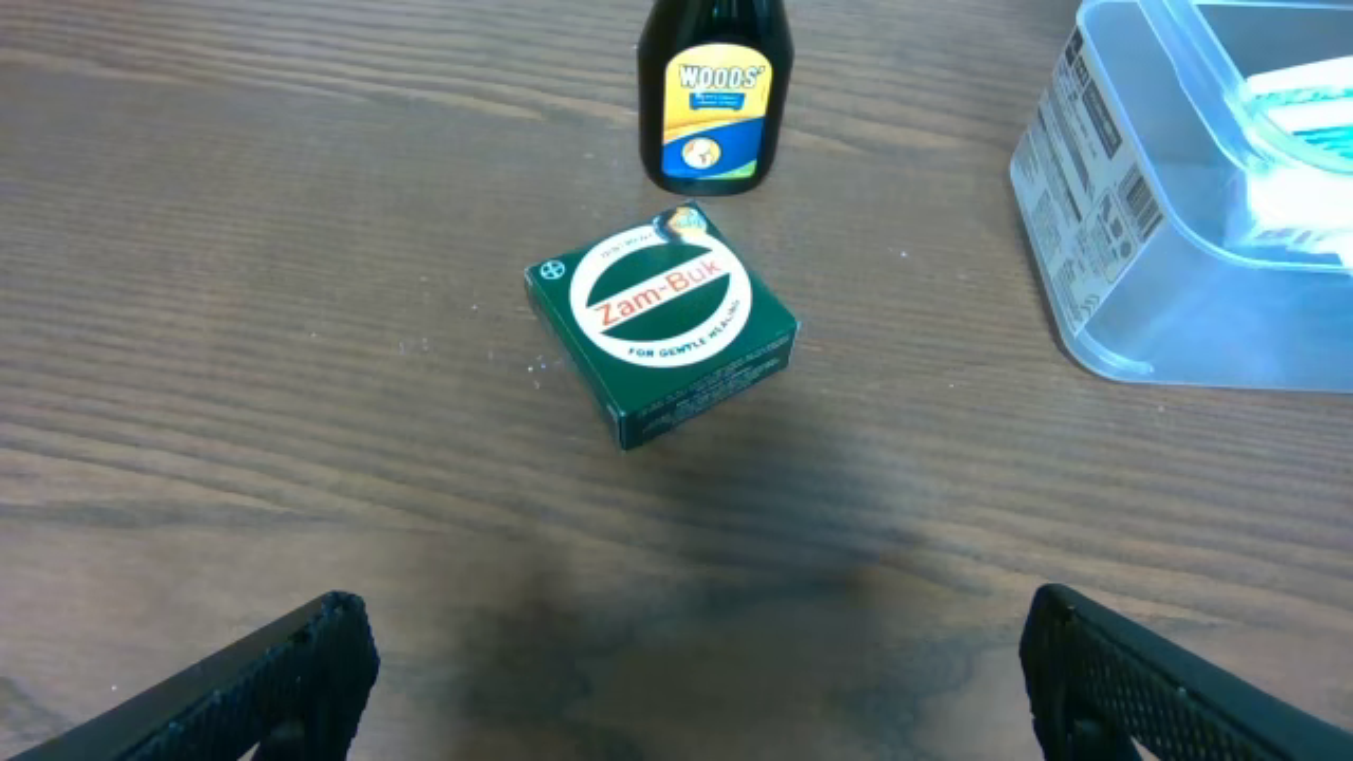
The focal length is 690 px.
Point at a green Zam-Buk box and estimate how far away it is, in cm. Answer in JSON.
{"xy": [673, 326], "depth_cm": 20.9}
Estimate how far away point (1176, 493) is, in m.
0.21
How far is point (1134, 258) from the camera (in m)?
0.20
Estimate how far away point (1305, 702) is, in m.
0.18
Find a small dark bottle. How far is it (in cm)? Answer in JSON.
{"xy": [715, 45], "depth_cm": 21.9}
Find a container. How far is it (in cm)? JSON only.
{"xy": [1187, 208], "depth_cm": 18.3}
